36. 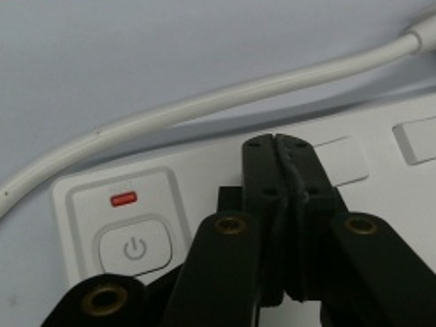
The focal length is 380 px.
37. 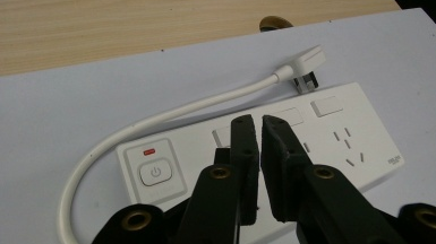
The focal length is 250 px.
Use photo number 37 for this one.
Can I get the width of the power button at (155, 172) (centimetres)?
1.7

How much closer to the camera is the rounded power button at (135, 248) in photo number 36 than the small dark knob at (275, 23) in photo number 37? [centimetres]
20.9

